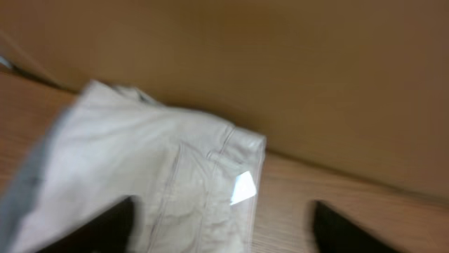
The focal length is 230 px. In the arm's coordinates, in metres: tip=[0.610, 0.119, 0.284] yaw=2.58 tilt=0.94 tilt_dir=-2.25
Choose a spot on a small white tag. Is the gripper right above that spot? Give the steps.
Small white tag: pixel (245, 190)
Spot straight below the gripper: (194, 232)
Gap right in the image ≈ 0.069 m
Gap up in the image ≈ 0.056 m
Image right, in the arm's axes = (cos(yaw), sin(yaw)) = (cos(2.58), sin(2.58)) = (-0.846, 0.533)
Image up, in the arm's axes = (-sin(yaw), cos(yaw)) = (-0.533, -0.846)
Move = gap right · image right + gap up · image up = 0.069 · (-0.846, 0.533) + 0.056 · (-0.533, -0.846) = (-0.088, -0.011) m
Goal = tip + move = (0.610, 0.119) + (-0.088, -0.011) = (0.522, 0.108) m
Length of the move = √((-0.088)² + (-0.011)²) = 0.089 m
Lined up (within 0.02 m)? 0.089 ≥ 0.02, so no
